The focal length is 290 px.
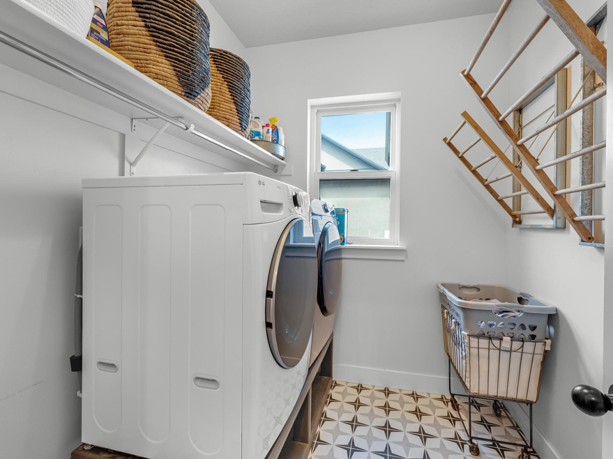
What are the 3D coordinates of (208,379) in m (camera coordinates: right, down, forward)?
(-0.28, 0.43, 0.83)

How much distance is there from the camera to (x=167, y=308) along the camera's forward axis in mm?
866

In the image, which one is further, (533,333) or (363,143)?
(363,143)

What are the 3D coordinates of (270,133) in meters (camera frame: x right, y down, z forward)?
(-0.24, -0.67, 2.02)

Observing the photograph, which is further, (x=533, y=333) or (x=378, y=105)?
(x=378, y=105)

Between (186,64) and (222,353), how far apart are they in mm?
992

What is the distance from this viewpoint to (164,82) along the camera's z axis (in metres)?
1.02

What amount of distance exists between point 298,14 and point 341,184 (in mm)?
1192

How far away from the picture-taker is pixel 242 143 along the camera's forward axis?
1590 millimetres

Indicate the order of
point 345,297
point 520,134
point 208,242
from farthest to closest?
point 345,297 → point 520,134 → point 208,242

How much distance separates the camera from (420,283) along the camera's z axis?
198cm

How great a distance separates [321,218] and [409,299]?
1023 millimetres

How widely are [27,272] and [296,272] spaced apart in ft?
2.67

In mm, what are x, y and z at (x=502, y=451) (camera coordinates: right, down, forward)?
(1004, 1136, 1394)

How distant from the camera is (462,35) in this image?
189 centimetres

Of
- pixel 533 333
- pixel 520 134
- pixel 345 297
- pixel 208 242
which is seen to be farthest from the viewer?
pixel 345 297

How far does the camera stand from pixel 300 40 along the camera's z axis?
87.2 inches

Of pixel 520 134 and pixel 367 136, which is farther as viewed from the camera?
pixel 367 136

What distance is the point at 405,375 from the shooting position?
6.53ft

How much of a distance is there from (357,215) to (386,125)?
0.75m

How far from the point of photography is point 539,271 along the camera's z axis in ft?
4.76

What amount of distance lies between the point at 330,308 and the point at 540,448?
4.13 feet

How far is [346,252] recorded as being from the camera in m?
2.14
